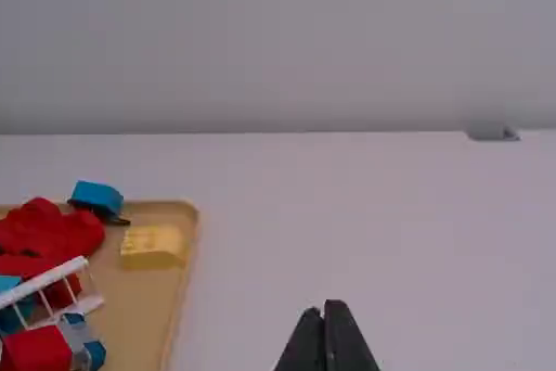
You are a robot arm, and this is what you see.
**Sweeping the red block seen at (36, 356) closer to the yellow block seen at (149, 245): fingers go on which side of the red block seen at (36, 356), left or right, in the camera view?**
left

**If the gripper were directly over the red block seen at (36, 356) but should be over the yellow block seen at (149, 245), which way should it shift to correct the error, right or left?**
right

**Starting at the middle of the photo, does the path to the wooden tray seen at (137, 318) head towards or away from the left border?**
towards

**If an object at the centre and the wooden tray seen at (137, 318) were listed from left to right, would the wooden tray seen at (137, 318) be listed after or before the centre object?**
before

